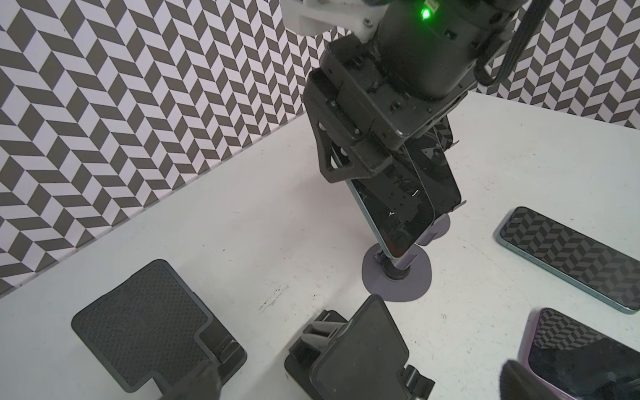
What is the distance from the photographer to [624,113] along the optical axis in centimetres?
48.3

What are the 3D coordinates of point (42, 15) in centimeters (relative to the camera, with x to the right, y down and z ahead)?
(-31.1, -19.5, 37.5)

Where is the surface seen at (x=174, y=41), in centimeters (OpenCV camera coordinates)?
(-21.6, -22.4, 47.0)

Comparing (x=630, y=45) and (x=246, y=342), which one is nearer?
(x=246, y=342)

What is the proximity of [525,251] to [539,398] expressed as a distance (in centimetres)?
30.7

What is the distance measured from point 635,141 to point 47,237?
91.8 cm

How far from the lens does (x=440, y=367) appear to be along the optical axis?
247 millimetres

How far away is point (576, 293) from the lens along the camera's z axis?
269mm

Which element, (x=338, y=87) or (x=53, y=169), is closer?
(x=338, y=87)

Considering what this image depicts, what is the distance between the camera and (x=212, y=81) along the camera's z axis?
1.737 ft

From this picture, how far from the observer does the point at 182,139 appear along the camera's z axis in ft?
1.735

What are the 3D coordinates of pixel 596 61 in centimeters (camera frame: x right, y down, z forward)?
(52.1, -24.8, 48.2)

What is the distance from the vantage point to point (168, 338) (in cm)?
23.9

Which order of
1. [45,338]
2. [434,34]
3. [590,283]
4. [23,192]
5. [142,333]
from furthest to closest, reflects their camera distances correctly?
1. [23,192]
2. [45,338]
3. [590,283]
4. [142,333]
5. [434,34]

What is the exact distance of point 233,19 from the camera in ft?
1.695

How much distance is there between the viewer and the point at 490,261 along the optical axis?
12.34 inches

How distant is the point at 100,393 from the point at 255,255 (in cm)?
19.0

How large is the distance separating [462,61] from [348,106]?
6.4 centimetres

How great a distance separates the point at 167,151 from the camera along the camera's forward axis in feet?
1.698

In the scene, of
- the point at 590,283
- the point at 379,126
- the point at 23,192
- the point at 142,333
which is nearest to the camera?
the point at 379,126

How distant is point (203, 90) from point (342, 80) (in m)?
0.434

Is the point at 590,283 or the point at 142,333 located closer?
the point at 142,333

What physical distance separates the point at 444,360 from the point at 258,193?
345 millimetres
